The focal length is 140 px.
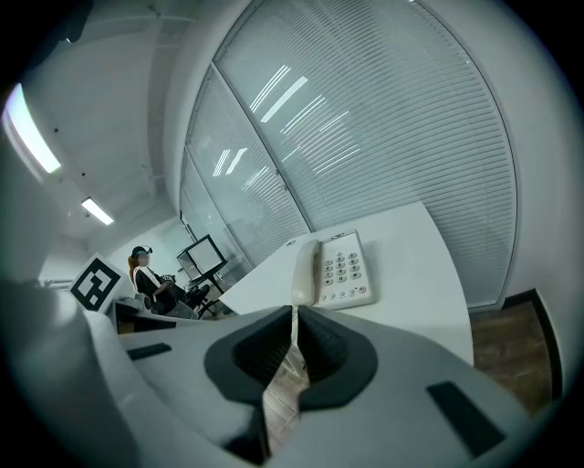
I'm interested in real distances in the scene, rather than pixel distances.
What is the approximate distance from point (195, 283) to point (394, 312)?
2.288 m

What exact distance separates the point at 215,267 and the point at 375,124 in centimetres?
202.1

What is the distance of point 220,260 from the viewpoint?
1.673 m

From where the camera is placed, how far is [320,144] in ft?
1.904

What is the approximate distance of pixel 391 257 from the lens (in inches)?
11.33

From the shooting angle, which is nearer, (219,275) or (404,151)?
(404,151)

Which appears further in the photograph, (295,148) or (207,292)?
(207,292)

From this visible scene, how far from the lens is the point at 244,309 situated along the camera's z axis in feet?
1.336

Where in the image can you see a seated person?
(145, 276)

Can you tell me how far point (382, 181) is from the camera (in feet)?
1.643

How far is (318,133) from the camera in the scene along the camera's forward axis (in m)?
0.559

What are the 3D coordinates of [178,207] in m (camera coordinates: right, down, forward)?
(-2.929, -0.691, 2.909)

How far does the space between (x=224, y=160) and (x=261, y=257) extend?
3.218 ft

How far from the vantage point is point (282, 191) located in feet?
2.733

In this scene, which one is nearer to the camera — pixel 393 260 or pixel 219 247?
pixel 393 260

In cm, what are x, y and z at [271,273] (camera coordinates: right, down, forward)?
(-9.3, 16.9, 58.5)

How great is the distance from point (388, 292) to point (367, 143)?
556 mm

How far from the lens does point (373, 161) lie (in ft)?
1.591
